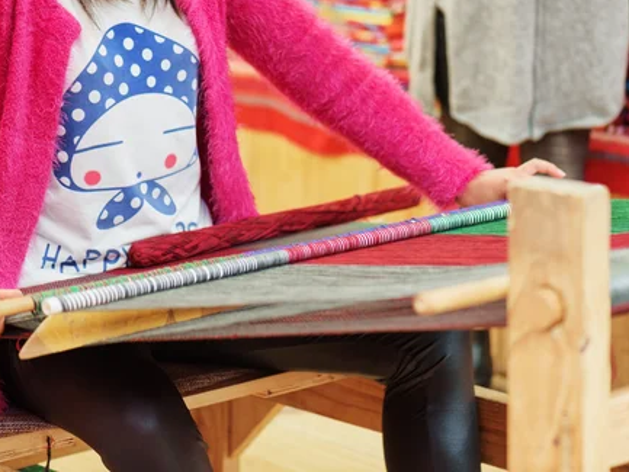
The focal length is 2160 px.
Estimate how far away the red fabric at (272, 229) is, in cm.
281.0
